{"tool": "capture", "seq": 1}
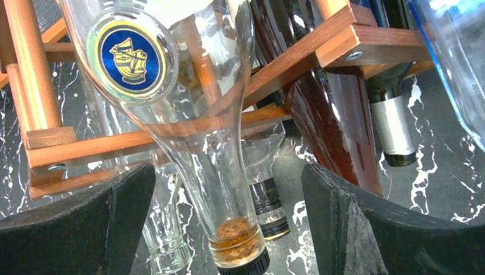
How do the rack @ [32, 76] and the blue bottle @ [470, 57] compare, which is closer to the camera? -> The blue bottle.
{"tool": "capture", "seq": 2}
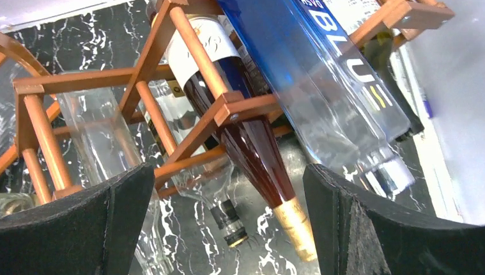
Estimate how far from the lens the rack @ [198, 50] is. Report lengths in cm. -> Approx. 23.0cm.
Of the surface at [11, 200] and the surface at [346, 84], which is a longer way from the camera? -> The surface at [11, 200].
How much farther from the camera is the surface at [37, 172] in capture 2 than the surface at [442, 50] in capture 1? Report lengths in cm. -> 18.5cm.
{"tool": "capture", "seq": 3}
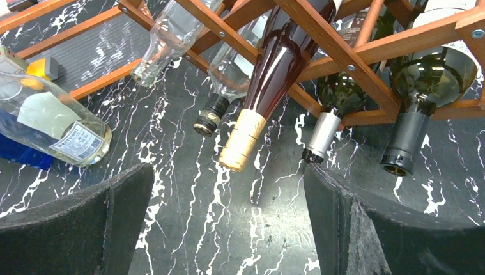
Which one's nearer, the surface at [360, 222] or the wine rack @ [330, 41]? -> The surface at [360, 222].
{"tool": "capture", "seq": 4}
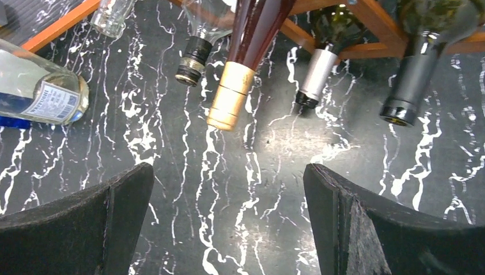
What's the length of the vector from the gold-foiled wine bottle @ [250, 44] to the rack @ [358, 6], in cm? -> Approx. 10.0cm.
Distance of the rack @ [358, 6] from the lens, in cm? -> Approx. 23.9cm.
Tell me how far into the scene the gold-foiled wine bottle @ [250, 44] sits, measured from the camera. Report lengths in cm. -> Approx. 25.1cm.
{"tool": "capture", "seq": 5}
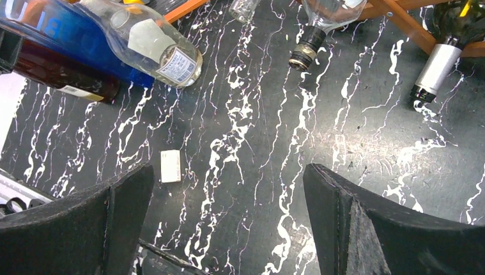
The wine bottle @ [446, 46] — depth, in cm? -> Approx. 32.5cm.
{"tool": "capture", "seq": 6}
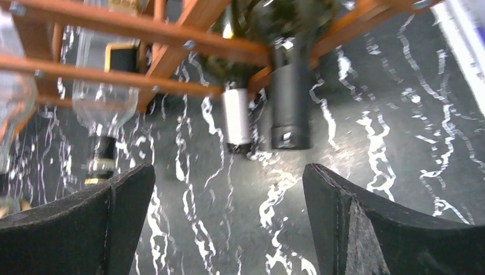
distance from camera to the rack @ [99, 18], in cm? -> Approx. 17.6cm.
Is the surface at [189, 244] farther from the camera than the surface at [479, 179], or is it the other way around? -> The surface at [189, 244].
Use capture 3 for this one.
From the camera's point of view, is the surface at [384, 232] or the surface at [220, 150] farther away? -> The surface at [220, 150].
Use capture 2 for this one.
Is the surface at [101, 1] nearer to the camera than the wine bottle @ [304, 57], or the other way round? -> The wine bottle @ [304, 57].
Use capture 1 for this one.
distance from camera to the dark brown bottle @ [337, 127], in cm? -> Approx. 18.8cm.
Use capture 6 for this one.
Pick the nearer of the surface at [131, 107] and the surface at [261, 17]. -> The surface at [261, 17].
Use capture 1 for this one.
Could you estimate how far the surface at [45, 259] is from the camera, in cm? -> Approx. 6.5cm.
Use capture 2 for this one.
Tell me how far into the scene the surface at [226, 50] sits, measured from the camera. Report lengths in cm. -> Approx. 28.7cm.
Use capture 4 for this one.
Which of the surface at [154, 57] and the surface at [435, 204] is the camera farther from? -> The surface at [154, 57].
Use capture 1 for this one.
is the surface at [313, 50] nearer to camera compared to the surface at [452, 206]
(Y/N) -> Y.
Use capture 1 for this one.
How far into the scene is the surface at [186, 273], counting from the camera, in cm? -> Approx. 35.0cm.
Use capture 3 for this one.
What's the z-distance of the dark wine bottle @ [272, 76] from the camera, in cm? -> Approx. 29.7cm.
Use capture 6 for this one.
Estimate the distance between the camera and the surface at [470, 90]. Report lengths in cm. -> Approx. 28.5cm.
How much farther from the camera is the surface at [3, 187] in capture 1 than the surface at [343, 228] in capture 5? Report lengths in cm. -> 30.7cm.
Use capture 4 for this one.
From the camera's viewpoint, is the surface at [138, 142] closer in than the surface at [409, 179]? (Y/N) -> N.
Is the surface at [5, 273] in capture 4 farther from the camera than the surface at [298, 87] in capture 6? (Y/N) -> N.
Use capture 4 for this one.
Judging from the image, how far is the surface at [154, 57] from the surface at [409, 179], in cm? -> Approx. 40.2cm.
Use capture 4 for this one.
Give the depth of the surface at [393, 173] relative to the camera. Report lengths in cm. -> Approx. 36.0cm.
